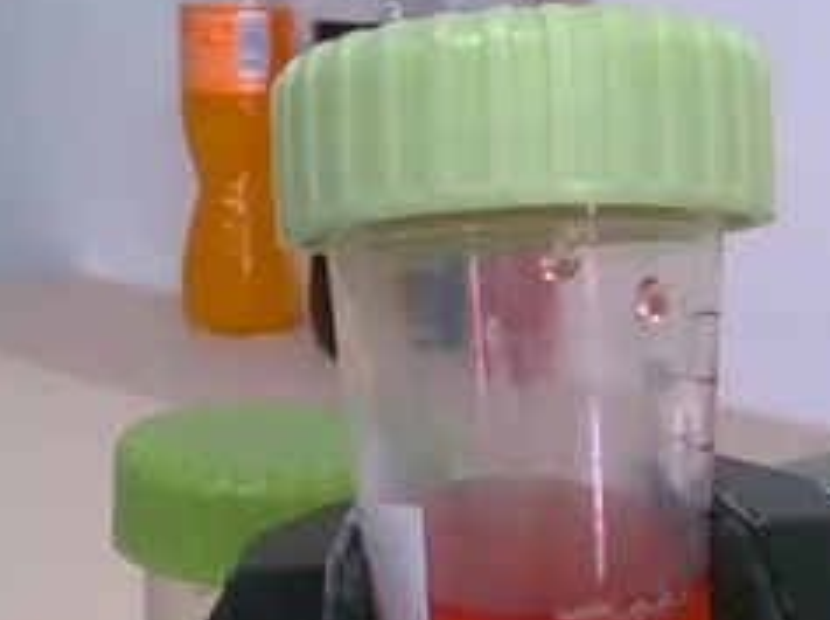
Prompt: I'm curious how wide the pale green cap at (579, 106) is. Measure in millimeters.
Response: I'd say 11 millimeters.

